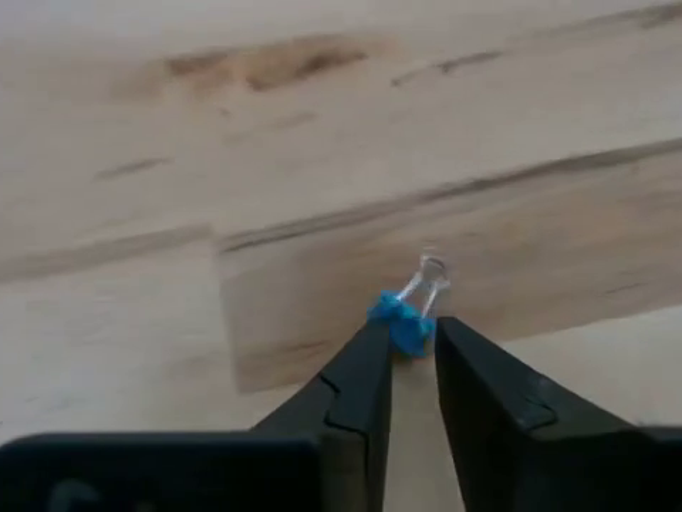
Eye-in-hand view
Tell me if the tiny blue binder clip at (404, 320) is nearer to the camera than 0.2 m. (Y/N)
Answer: Y
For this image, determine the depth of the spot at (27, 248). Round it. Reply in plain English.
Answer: The spot at (27, 248) has a depth from the camera of 0.12 m.
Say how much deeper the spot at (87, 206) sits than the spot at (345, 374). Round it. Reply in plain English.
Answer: Measured from the camera, the spot at (87, 206) sits behind the spot at (345, 374) by 0.04 m.
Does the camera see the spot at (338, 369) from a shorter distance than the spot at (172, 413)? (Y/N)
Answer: Y
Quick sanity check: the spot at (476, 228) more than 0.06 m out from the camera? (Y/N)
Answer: Y
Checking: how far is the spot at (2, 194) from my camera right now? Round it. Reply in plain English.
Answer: The spot at (2, 194) appears at a camera distance of 0.12 m.
